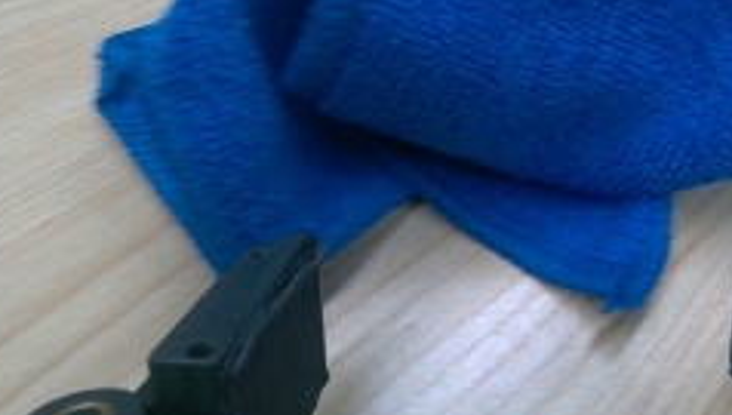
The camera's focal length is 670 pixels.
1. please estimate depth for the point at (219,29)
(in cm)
12 cm.
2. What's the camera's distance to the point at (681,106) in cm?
12 cm.
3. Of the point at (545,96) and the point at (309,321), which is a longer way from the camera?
The point at (545,96).
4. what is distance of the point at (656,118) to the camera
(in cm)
12 cm.
